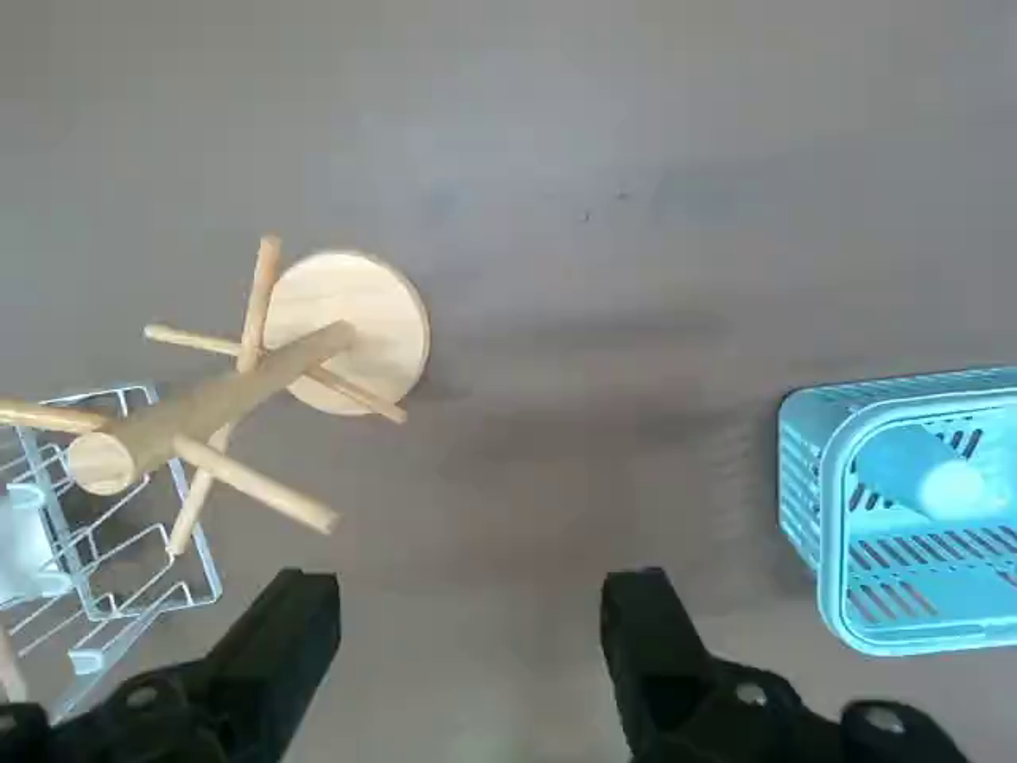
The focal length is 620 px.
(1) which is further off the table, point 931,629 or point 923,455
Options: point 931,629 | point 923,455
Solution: point 931,629
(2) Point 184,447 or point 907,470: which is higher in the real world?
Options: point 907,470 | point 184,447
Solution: point 184,447
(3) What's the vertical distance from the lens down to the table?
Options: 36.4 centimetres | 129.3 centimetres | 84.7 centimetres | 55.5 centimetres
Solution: 55.5 centimetres
